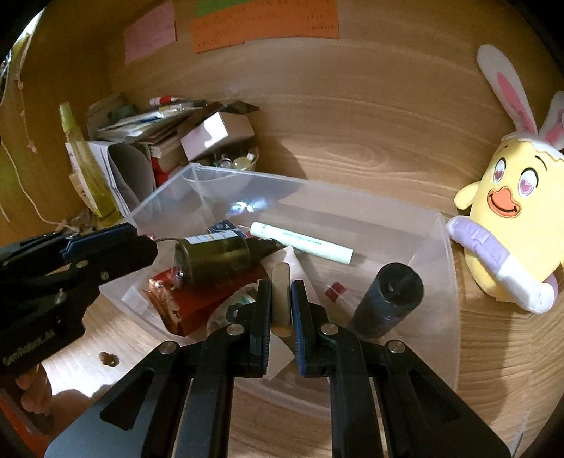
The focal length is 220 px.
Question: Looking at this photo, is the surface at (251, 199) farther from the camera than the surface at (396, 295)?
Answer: yes

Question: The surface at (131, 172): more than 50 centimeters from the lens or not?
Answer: no

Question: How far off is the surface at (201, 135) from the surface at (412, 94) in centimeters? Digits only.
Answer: 25.8

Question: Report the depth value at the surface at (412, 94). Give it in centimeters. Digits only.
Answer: 17.4

